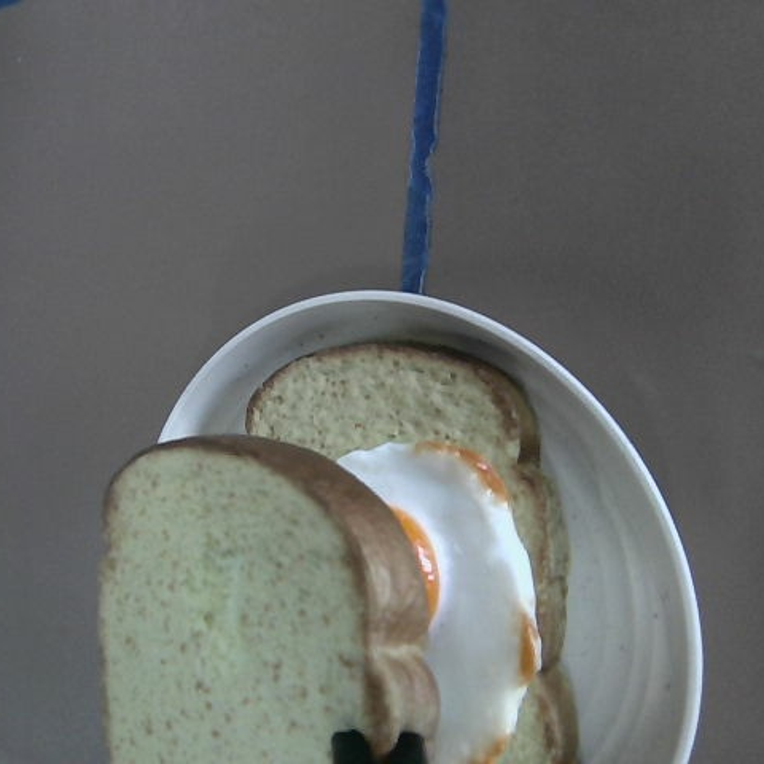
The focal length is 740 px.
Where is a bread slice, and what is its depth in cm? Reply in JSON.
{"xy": [266, 616], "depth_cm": 15.0}
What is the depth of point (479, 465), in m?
0.215
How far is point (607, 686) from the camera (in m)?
0.218
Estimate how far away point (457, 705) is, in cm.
21.4
